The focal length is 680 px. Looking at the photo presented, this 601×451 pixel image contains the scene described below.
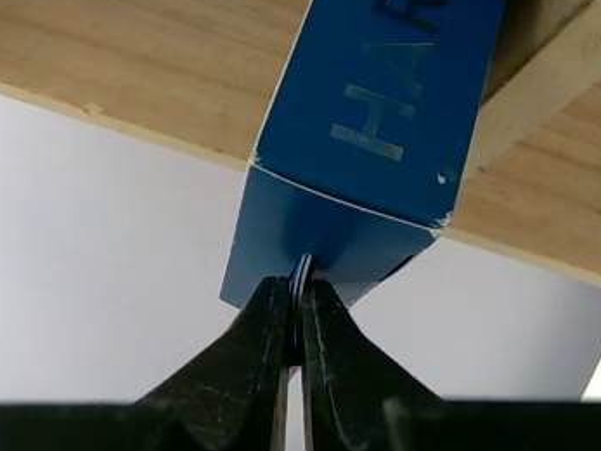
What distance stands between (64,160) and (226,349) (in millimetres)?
395

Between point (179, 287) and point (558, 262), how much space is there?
0.981 ft

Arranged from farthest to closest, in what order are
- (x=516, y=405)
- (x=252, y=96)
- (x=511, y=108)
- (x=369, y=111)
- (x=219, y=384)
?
(x=252, y=96), (x=511, y=108), (x=369, y=111), (x=219, y=384), (x=516, y=405)

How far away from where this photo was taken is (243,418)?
2.85 inches

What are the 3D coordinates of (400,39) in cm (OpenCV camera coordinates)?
(1.8, -3.3, 12.0)

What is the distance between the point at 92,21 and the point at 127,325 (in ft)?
0.971

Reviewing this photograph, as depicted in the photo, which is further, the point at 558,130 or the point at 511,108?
the point at 558,130

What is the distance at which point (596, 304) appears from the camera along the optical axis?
1.610ft

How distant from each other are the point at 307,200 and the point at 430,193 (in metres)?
0.021

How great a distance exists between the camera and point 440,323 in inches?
19.46

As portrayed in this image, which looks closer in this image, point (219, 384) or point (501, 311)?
point (219, 384)

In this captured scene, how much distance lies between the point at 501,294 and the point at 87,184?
300 mm

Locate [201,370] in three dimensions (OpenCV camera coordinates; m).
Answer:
(-0.013, 0.019, 0.092)

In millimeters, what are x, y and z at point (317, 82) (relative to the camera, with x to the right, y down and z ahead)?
(3, -25, 117)

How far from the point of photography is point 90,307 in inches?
19.33

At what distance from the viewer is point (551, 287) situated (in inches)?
19.15

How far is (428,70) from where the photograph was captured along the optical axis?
12.0 cm

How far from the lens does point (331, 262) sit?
0.451 ft

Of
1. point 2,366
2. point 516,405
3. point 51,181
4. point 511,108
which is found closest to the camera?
point 516,405

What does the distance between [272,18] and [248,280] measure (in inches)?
5.02

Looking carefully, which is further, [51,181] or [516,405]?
[51,181]

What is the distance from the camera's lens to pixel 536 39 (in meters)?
0.132

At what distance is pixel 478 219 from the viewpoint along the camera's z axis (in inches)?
9.74
